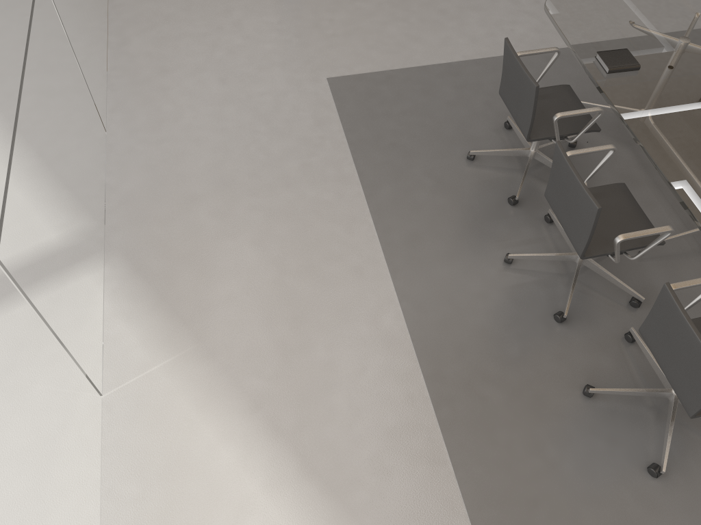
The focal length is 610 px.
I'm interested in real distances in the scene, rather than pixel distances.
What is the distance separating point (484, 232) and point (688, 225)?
1.21 meters

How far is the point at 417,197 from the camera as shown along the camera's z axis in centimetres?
365

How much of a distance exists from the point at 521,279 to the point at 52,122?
8.15 ft

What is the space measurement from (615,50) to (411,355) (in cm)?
199

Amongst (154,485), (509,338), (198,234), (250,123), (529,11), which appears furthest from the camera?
(529,11)

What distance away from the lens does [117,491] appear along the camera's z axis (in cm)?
261

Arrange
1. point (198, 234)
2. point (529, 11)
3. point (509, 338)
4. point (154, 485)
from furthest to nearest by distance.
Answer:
point (529, 11)
point (198, 234)
point (509, 338)
point (154, 485)

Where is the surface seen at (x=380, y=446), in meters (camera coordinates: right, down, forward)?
(0.14, 0.83, 2.75)

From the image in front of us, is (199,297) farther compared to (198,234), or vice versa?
(198,234)

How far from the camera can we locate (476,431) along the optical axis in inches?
110

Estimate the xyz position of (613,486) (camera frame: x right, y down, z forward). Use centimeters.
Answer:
(115, 98, 266)

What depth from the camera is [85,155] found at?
3311 millimetres

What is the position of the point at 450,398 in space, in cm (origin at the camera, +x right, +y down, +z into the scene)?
(47, 65, 288)

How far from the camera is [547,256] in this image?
3275mm

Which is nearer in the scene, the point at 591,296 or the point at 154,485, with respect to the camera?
the point at 154,485

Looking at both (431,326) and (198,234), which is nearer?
(431,326)

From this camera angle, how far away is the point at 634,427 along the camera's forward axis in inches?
111

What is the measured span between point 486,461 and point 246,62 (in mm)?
3193

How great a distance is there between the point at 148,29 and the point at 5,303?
3.30m

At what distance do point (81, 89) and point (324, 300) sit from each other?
6.12 ft

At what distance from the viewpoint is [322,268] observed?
10.9ft

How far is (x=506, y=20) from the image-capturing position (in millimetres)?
4776

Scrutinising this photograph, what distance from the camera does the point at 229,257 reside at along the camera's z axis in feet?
11.0
